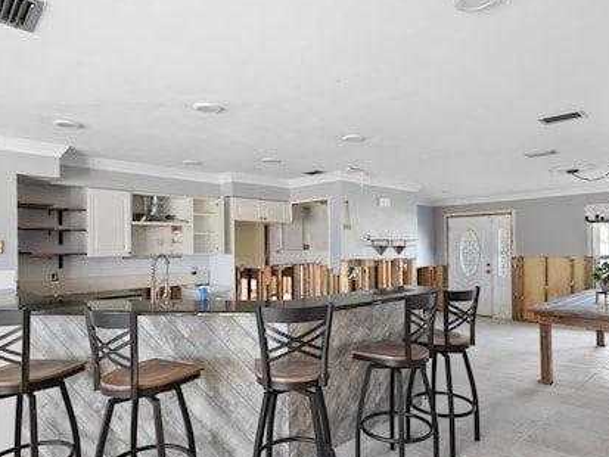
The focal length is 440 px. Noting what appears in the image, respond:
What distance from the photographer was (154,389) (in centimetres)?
213

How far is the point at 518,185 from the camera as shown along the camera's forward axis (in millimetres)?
6987

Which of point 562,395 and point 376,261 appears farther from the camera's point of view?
point 376,261

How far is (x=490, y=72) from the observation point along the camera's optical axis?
2632 mm

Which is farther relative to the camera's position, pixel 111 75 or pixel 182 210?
pixel 182 210

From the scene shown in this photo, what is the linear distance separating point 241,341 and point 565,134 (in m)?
3.45

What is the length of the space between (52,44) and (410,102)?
2.22 m

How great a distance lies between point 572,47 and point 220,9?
1.82 metres

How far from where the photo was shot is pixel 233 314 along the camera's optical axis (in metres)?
2.56

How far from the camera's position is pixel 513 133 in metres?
3.94

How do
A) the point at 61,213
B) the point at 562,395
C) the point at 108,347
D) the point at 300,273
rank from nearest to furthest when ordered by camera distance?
1. the point at 108,347
2. the point at 562,395
3. the point at 61,213
4. the point at 300,273

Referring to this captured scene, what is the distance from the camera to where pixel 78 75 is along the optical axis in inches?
108

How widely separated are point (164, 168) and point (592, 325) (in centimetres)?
509

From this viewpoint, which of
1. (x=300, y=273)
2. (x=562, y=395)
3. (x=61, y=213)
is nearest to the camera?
(x=562, y=395)

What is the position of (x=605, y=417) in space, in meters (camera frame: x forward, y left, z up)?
(3.31, -2.41, -1.52)

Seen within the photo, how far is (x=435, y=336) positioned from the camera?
3.10 metres

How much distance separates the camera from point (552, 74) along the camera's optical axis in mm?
2645

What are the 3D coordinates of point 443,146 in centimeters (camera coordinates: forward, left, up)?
(449, -144, 84)

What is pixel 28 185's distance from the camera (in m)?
5.06

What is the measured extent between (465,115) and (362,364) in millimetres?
2103

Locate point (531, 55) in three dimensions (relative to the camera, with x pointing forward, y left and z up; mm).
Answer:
(2390, -1252, 948)

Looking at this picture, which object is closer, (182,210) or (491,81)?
(491,81)

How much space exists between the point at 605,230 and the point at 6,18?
8121mm
